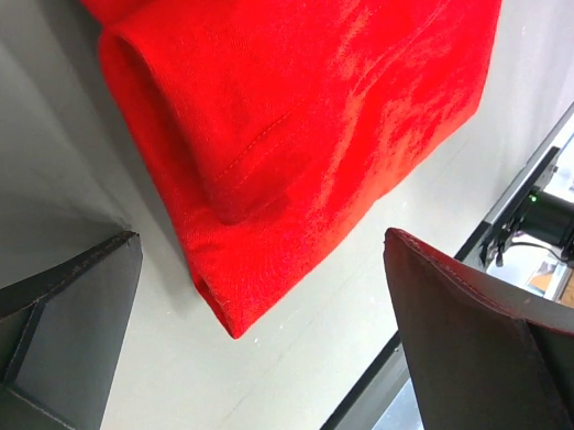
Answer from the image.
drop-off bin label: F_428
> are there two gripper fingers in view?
yes, there's one on each side near the bottom of the photo.
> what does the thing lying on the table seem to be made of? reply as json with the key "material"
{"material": "fabric"}
> Measure how far the point at [338, 75] is from the gripper's fingertips.
about 61 millimeters
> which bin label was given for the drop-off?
the drop-off bin label is F_428.
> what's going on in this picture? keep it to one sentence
a piece of bright red cloth lies on a pale, flat surface, with two dark gripper fingers reaching in from the bottom corners.
